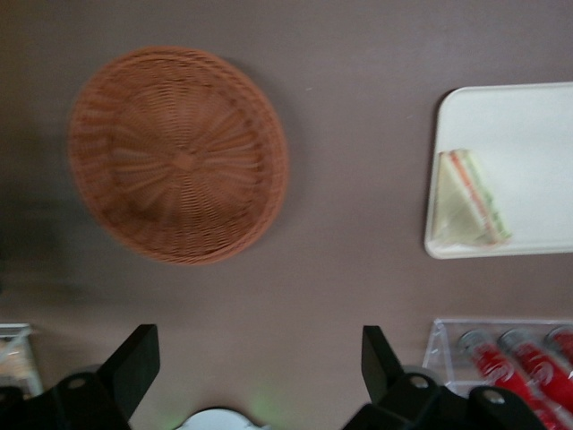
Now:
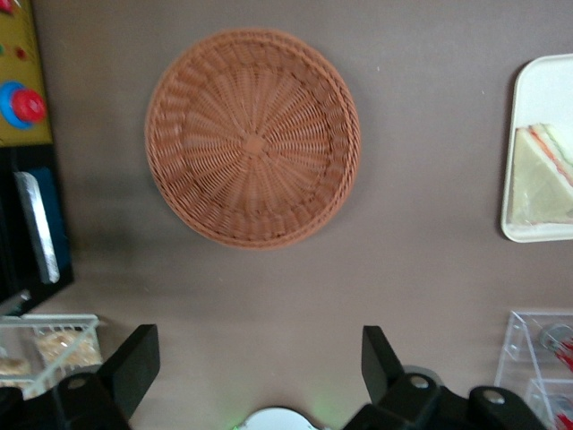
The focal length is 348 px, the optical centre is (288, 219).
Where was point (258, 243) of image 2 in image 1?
[190, 257]
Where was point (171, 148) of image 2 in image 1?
[96, 162]
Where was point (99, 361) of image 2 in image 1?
[30, 370]
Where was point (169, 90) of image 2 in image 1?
[91, 104]
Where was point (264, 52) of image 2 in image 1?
[190, 69]
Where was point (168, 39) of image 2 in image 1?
[90, 47]
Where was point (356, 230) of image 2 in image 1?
[289, 244]
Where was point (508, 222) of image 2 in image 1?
[431, 239]
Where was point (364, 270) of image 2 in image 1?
[297, 281]
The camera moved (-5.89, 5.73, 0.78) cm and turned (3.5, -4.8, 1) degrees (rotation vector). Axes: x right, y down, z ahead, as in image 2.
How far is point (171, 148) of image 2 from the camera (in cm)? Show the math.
Same point in image 1: (96, 162)
Lens distortion: small
With the camera's turn undone = (96, 162) rotated by (-3.5, 4.8, -1) degrees = (133, 188)
Shift in y = 188 - 148 = 40 px
Pixels from centre = 188 - 219 = -31 px
Depth = (focal length * move down - pixels from centre * move ahead) / shift = (348 * 5.73 - (-31) * 0.78) / 40 = (1994.04 - (-24.18)) / 40 = 2018.22 / 40 = 50.5 cm
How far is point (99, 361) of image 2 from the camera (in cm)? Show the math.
Same point in image 1: (30, 370)
Lens distortion: small
With the camera's turn undone = (30, 370) rotated by (-3.5, 4.8, -1) degrees = (69, 391)
Shift in x = 69 - 99 = -30 px
Pixels from centre = 69 - 288 = -219 px
Depth = (focal length * move right - pixels from centre * move ahead) / shift = (348 * (-5.89) - (-219) * 0.78) / (-30) = (-2049.72 - (-170.82)) / (-30) = -1878.9 / (-30) = 62.6 cm
